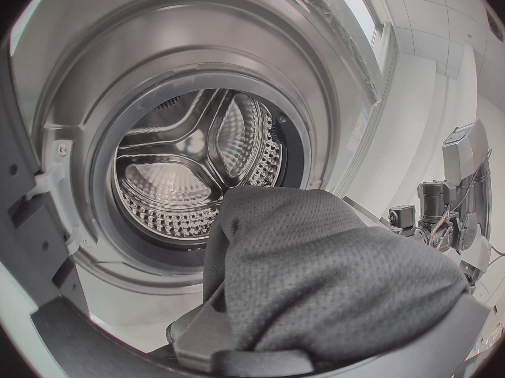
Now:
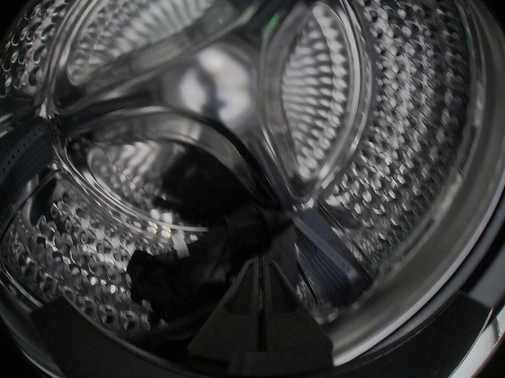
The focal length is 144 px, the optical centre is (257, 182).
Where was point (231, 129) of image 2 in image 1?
[196, 159]
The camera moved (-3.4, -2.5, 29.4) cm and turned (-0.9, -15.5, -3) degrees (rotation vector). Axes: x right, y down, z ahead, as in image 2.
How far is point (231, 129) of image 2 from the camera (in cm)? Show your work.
In image 1: (196, 159)
Lens distortion: small
Corrected for the turn = (196, 159) rotated by (0.9, 15.5, 3) degrees = (239, 156)
Parallax in y = 156 - 129 = 27 px
Pixels from centre = 156 - 182 = -26 px
Depth = (focal length * move down - pixels from centre * move ahead) / parallax = (144 * (-2.5) - (-26) * 29.4) / 27 = (-360 - (-764.4)) / 27 = 404.4 / 27 = 15.0 cm
